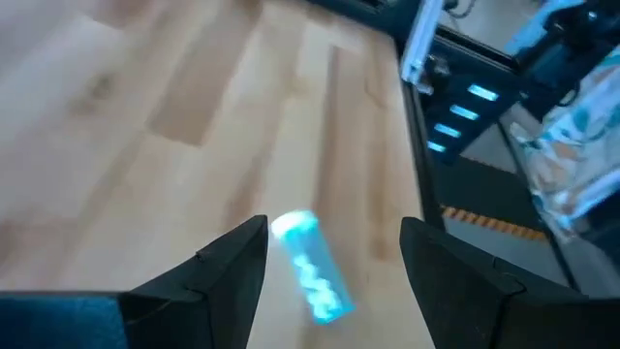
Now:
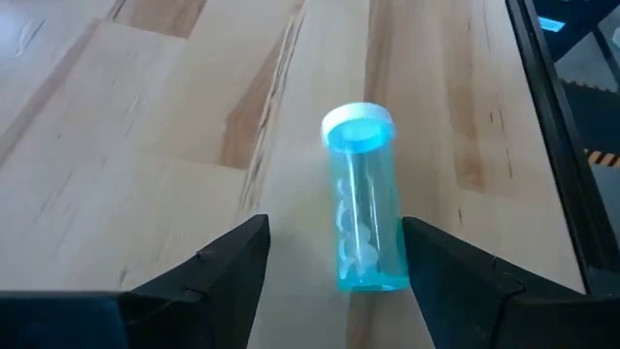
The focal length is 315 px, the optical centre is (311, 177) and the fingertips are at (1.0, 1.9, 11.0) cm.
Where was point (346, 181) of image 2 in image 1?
[301, 253]
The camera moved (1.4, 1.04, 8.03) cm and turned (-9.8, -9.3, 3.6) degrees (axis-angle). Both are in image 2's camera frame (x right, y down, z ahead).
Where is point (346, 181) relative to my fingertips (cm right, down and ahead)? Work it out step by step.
Same point in image 1: (301, 253)
Lens distortion: small
With the camera's turn undone = (301, 253) rotated by (9.8, 9.3, -3.6) degrees = (355, 197)
Disparity in y = 197 - 181 = 16 px
Pixels from centre = 197 - 177 = 20 px
Depth = (focal length × move down - pixels from centre × move ahead) / disparity = (315 × 1.04 - 20 × 8.03) / 16 = (327.6 - 160.6) / 16 = 167 / 16 = 10.4 cm
Right of the camera = (x - centre x) × depth / focal length = (346 - 311) × 10.4 / 315 = 1.2 cm
Down from the camera = (y - centre y) × depth / focal length = (181 - 177) × 10.4 / 315 = 0.1 cm
Offset = (right, down, depth) - fingertips = (1.2, 0.1, 10.4) - (1.0, 1.9, 11.0) = (0.2, -1.8, -0.6) cm
Is that point where the fingertips would close? no
